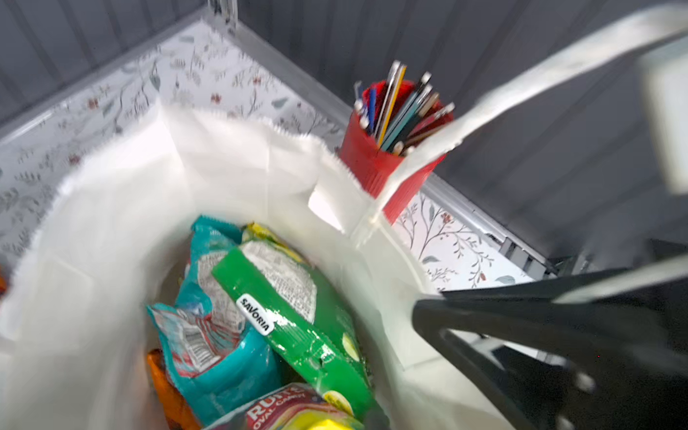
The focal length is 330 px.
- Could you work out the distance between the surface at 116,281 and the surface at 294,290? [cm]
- They're about 10.7 cm apart.
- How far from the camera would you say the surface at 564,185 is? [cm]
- I'd say 48.1 cm.
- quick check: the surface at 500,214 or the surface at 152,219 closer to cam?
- That's the surface at 152,219.
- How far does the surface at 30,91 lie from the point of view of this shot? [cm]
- The depth is 43.5 cm.
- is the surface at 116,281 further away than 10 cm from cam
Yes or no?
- Yes.
